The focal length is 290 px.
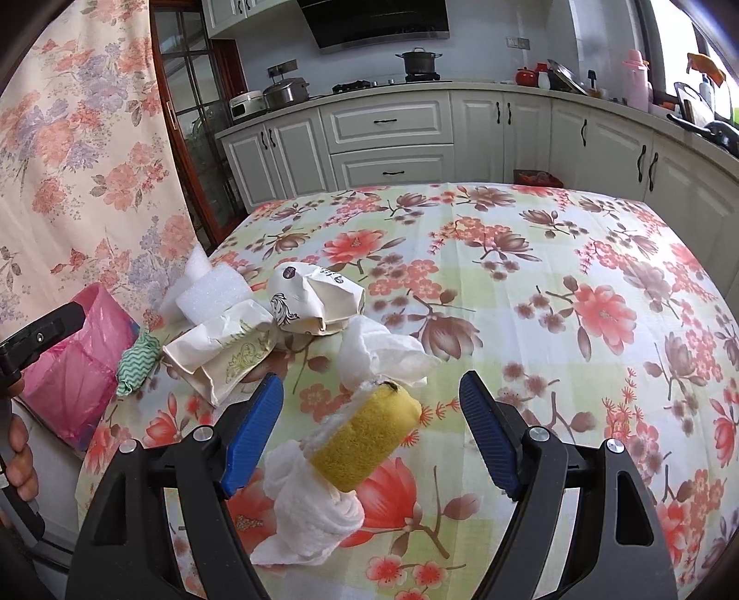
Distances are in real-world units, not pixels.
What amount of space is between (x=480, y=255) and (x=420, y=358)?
0.173m

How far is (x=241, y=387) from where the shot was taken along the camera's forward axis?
219 mm

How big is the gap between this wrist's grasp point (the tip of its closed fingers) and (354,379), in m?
0.041

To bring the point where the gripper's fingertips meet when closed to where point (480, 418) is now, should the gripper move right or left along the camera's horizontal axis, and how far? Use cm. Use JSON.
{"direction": "right", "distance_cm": 3.8}

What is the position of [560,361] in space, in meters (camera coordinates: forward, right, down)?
(0.181, 0.146, 0.043)

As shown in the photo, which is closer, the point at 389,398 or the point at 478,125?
the point at 389,398

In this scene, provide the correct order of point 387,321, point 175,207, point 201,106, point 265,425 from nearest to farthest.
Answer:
1. point 265,425
2. point 387,321
3. point 175,207
4. point 201,106

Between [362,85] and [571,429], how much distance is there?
1.906m

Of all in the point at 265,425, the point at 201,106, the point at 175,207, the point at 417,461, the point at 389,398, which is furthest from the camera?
the point at 201,106

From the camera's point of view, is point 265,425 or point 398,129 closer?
point 265,425

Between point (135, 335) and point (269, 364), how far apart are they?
32.8cm

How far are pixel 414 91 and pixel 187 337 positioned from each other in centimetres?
159.0

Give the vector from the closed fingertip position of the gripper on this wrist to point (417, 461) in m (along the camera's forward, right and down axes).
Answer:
(0.026, 0.028, 0.060)

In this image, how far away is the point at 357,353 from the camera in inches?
6.69

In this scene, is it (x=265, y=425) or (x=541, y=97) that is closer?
(x=265, y=425)

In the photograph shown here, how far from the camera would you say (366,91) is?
1229 millimetres

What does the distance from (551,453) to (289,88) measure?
2016 millimetres

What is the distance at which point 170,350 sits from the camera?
18.2 cm

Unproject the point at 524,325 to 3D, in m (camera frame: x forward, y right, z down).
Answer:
(0.213, 0.128, 0.017)

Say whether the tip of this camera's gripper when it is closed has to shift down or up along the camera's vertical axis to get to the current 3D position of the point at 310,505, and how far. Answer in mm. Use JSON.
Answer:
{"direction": "down", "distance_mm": 57}

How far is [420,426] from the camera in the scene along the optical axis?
173 millimetres

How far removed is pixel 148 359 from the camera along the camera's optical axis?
0.245 meters

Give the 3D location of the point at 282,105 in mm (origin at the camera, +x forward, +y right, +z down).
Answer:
(1440, -570, -1281)

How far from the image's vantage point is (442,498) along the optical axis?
13.5 centimetres

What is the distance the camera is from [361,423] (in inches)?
4.40

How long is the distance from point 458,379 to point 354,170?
1.663 m

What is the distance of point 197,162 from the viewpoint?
5.333ft
